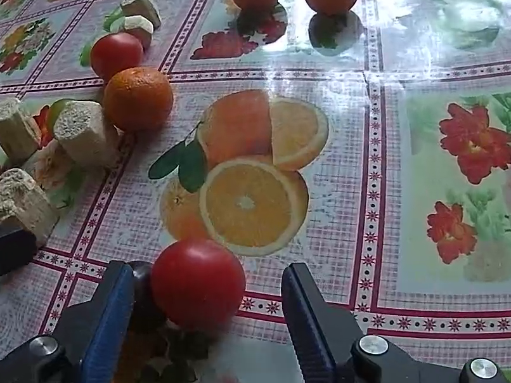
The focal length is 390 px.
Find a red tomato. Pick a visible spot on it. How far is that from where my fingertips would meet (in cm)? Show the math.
Where the fingertips would meet: pixel (208, 277), depth ~ 12.9 cm
Red tomato: pixel (199, 283), depth ~ 12.2 cm
Ahead = object depth - fingertip depth = 12.2 - 12.9 = -0.7 cm
Right of the fingertips ~ -0.3 cm
Down from the fingertips ~ 0.0 cm
Straight-line distance = sqrt(ahead**2 + right**2 + down**2) = sqrt((-0.7)**2 + (-0.3)**2 + 0.0**2) = 0.8 cm
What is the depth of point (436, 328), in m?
0.11
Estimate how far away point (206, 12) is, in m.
0.27
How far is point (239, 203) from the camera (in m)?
0.17
